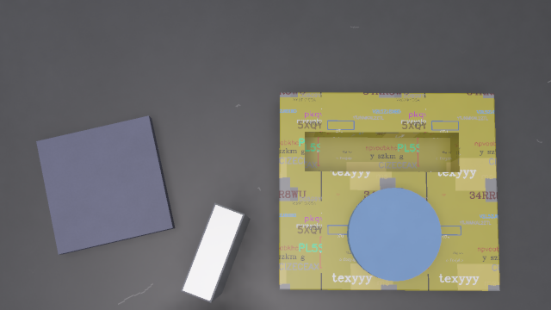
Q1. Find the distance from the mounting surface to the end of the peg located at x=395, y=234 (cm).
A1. 0.9 cm

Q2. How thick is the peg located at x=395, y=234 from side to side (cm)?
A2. 4.6 cm

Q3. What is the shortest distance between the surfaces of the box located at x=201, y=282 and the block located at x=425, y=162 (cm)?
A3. 1.6 cm

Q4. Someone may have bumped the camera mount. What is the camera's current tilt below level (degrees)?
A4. 83°

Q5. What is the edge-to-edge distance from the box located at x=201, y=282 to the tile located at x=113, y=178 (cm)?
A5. 2.2 cm

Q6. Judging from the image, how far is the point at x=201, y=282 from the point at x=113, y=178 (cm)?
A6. 9.5 cm

